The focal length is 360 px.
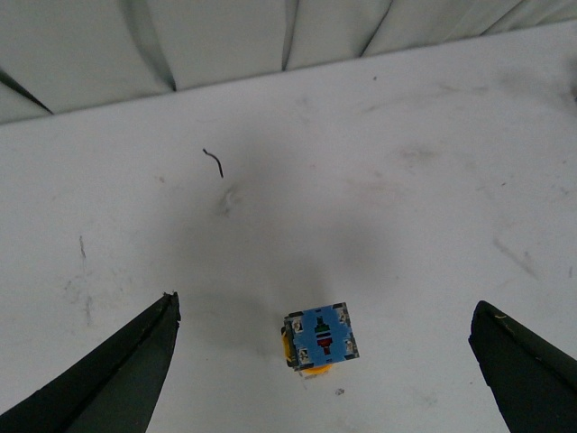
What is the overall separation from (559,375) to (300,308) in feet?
0.674

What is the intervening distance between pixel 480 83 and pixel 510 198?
13.3cm

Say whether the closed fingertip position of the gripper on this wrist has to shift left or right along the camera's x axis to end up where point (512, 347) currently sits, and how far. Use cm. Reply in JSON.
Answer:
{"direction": "right", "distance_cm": 4.3}

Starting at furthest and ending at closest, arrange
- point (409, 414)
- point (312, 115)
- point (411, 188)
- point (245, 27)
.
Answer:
point (312, 115) → point (411, 188) → point (245, 27) → point (409, 414)

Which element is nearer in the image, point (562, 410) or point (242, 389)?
point (562, 410)

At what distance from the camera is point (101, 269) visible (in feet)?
0.906

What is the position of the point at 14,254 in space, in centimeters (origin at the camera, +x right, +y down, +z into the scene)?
(-21.4, 2.6, 27.9)

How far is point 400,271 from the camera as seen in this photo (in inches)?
11.10

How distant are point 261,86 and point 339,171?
0.120 meters

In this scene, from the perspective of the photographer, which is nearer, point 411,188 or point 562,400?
point 562,400

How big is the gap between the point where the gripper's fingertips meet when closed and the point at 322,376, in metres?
0.172

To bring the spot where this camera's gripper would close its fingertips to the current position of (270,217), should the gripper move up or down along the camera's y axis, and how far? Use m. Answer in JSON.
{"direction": "up", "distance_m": 0.025}

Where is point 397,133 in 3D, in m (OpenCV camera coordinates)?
(0.101, -0.082, 0.336)

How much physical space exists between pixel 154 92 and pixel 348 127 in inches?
7.28

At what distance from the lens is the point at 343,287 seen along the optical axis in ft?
0.905

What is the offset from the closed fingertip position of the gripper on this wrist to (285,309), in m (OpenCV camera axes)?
(-0.012, 0.044, 0.166)

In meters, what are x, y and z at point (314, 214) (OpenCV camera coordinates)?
(0.021, -0.006, 0.300)

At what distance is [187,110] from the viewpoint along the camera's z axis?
339mm

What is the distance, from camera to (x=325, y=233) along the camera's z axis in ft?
0.964

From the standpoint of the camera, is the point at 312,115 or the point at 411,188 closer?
the point at 411,188

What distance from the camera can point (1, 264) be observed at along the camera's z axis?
0.904 ft

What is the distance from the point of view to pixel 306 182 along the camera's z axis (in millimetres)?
312

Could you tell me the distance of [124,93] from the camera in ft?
1.067

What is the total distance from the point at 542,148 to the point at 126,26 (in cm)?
37.1

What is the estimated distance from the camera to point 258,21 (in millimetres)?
282

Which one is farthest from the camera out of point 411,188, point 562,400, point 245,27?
point 411,188
